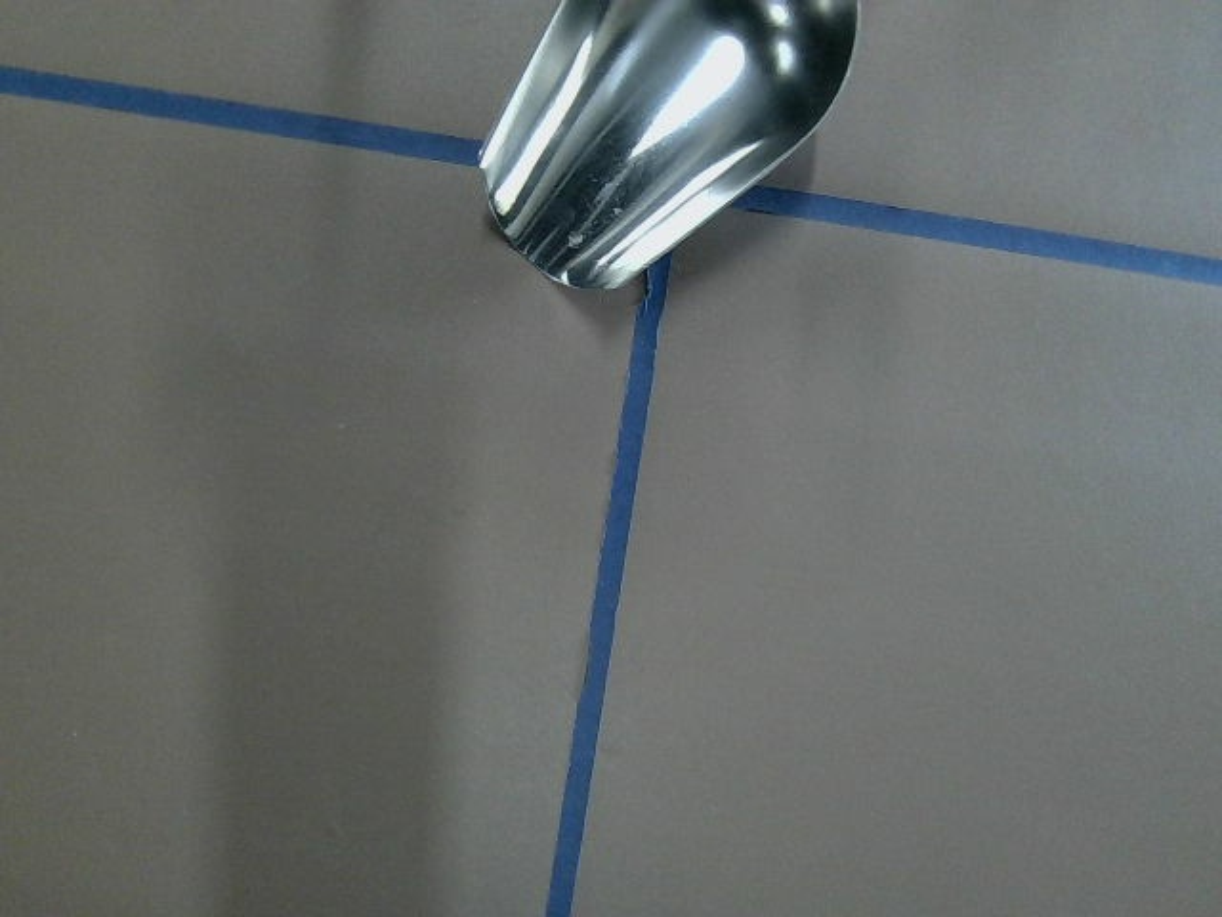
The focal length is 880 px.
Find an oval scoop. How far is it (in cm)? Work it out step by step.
Pixel: (652, 109)
Endpoints: (485, 144), (799, 144)
Apparent size = 799 − 485 = 314 px
Real size ≈ 11.3 cm
Depth = focal length × real size ÷ apparent size = 880 × 11.3 ÷ 314 = 31.7 cm
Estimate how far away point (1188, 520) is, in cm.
35.5
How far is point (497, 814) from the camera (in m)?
0.355
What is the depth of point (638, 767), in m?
0.356
